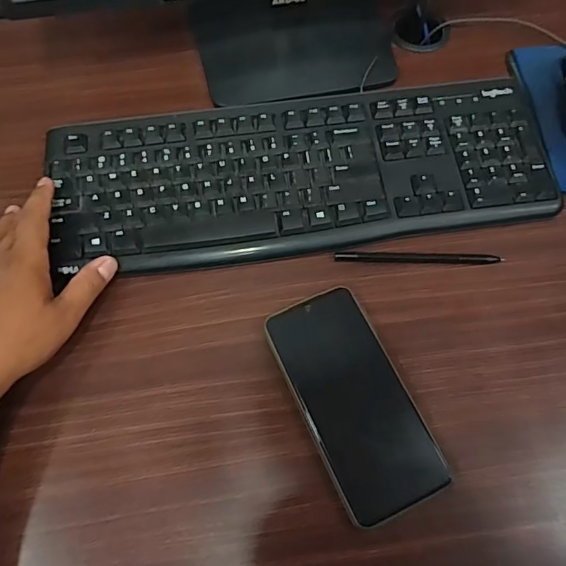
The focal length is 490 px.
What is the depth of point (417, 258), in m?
0.408
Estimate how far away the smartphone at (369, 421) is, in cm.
35.8
